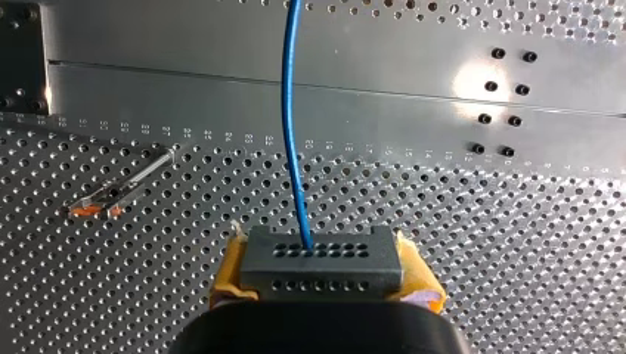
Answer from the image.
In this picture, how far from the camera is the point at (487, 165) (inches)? approximately 17.6 inches
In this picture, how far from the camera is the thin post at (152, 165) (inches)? approximately 15.6 inches
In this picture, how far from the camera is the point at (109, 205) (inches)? approximately 11.4 inches
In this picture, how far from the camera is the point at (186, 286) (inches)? approximately 19.1 inches
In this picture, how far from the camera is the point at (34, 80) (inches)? approximately 16.3 inches
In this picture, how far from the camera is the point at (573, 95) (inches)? approximately 16.8 inches
